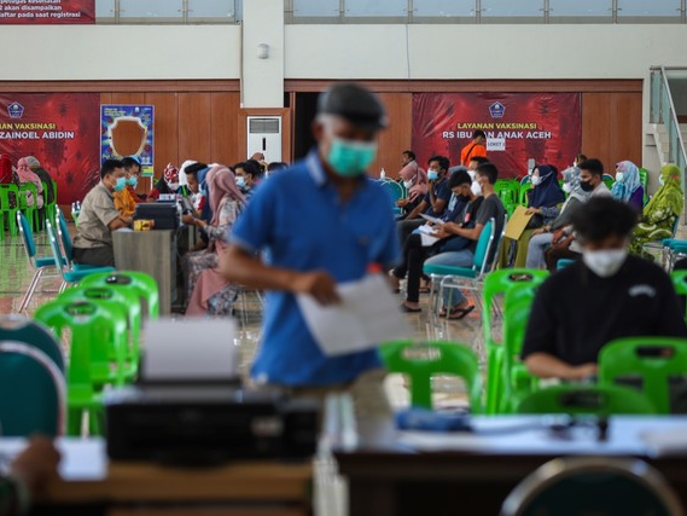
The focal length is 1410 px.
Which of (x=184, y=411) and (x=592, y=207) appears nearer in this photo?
(x=184, y=411)

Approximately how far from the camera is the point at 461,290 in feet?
38.7

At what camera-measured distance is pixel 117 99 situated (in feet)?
78.5

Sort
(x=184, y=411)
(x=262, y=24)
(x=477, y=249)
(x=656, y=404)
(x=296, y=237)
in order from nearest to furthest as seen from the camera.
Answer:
(x=184, y=411) < (x=296, y=237) < (x=656, y=404) < (x=477, y=249) < (x=262, y=24)

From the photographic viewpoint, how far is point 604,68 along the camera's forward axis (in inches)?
924

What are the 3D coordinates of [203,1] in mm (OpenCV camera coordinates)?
(-2344, -4283, 23513)

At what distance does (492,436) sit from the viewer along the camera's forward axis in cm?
339

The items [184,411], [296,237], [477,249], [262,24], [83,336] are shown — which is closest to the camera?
[184,411]

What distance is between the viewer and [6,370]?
436cm

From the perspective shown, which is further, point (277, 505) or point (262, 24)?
point (262, 24)

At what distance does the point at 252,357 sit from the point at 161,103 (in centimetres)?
1533

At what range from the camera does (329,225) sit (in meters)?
3.65

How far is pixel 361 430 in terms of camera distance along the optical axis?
133 inches

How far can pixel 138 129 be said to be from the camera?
78.9 ft

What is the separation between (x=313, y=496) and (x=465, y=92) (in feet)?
68.9

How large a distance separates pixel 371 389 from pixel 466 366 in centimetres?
99

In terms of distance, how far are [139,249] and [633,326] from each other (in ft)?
20.8

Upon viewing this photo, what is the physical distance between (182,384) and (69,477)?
0.31 m

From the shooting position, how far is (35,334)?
15.5 ft

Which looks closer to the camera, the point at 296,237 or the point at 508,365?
the point at 296,237

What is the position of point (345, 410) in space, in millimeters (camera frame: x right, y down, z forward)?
(6, 366, 3381)

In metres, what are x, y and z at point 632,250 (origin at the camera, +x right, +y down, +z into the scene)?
(2.54, -0.06, 12.41)

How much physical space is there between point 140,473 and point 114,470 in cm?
6
